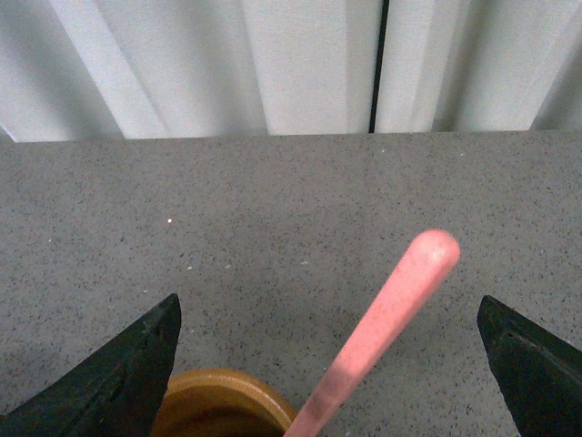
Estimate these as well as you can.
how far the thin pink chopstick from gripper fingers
around 2.0 in

